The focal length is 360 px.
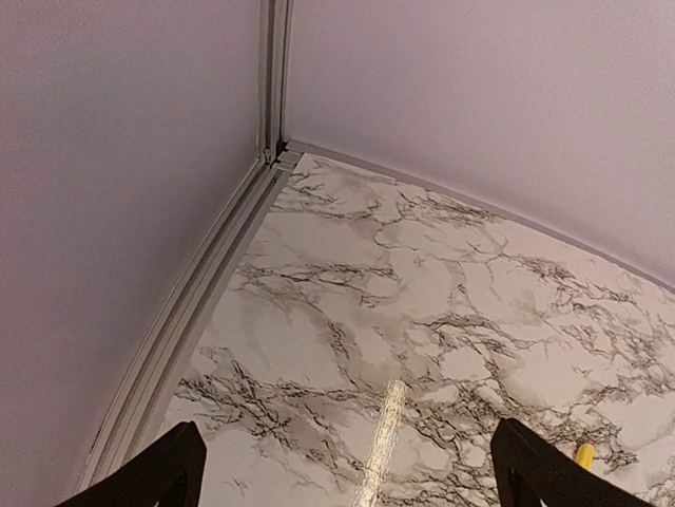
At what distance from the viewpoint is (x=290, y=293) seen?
14.65 inches

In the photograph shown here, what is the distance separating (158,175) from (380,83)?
300mm

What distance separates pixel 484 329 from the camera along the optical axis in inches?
14.96

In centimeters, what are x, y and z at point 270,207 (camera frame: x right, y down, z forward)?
(-9.2, -6.6, 43.5)

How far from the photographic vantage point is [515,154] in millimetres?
446

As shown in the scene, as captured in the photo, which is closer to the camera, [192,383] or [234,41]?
[192,383]

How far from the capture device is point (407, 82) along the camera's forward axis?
41.7 centimetres

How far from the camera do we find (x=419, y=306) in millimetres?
386

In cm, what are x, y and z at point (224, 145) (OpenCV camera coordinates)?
(-14.8, -14.2, 40.7)

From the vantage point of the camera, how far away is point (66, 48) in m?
0.142

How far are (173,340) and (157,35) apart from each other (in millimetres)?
279

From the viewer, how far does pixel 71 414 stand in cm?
21.9

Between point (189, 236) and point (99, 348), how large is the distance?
0.169m

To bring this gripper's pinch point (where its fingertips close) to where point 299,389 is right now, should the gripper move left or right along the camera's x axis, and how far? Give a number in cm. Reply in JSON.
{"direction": "left", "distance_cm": 4.3}

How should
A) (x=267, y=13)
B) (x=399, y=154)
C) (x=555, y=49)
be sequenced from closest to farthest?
(x=555, y=49)
(x=267, y=13)
(x=399, y=154)

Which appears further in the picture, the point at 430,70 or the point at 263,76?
the point at 263,76

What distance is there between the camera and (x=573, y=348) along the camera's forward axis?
38.1 centimetres

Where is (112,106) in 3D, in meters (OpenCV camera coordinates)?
(-0.168, -0.112, 0.204)

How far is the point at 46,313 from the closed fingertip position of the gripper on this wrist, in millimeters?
231

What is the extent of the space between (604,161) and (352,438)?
48.0cm

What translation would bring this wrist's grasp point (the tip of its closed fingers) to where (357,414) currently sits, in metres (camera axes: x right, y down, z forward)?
(0.011, 0.090, 0.218)

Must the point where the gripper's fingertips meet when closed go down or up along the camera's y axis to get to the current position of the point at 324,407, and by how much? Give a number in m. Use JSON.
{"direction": "down", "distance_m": 0.082}

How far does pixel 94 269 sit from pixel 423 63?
419mm

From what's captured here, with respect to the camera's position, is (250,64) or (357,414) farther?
(250,64)

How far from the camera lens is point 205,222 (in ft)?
1.366

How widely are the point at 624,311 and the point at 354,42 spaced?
0.549 metres

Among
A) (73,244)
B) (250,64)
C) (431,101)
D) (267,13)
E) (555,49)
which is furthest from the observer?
(431,101)
